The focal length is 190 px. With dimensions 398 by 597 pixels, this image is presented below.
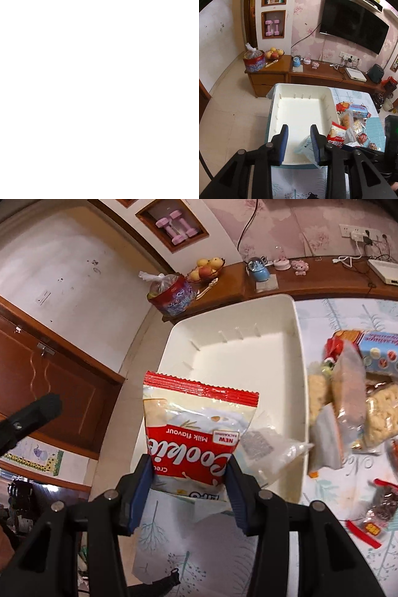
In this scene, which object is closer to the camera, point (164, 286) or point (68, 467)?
point (164, 286)

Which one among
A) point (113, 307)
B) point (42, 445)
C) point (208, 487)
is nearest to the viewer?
point (208, 487)

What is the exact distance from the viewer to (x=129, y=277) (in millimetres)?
1944

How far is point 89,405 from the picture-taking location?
171.6 centimetres

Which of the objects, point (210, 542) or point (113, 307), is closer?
point (210, 542)

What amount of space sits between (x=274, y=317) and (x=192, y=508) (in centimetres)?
35.9

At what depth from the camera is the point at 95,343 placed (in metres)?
1.64

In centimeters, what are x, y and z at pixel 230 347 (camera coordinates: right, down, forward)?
(6.7, -10.6, 37.9)

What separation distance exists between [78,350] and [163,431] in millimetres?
1819

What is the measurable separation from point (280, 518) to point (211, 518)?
0.763ft

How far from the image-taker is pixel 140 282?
82.10 inches

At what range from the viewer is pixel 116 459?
1414mm

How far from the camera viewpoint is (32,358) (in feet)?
3.90

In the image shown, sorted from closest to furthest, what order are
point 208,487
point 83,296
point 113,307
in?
point 208,487
point 83,296
point 113,307

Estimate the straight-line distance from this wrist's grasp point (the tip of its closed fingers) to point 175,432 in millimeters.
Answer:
34

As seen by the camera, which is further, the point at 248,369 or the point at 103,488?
the point at 103,488

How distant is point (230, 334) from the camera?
1.201 ft

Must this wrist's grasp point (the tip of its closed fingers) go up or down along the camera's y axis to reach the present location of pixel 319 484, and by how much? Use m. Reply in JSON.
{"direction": "down", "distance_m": 0.067}

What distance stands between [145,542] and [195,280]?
3.758 feet

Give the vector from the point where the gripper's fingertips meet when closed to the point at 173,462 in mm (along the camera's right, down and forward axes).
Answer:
(-8, -6, -19)

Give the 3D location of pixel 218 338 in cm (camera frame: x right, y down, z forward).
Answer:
(4.3, -12.7, 38.4)

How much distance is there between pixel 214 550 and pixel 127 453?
131.4 centimetres

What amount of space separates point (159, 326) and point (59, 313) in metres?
1.11

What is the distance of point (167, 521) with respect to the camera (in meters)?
0.28

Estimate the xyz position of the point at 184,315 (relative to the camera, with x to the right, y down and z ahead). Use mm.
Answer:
(-70, -449, 938)

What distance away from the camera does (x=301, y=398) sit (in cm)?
25.3

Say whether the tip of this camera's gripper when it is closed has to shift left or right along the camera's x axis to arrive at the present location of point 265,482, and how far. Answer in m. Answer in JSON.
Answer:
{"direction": "right", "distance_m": 0.067}
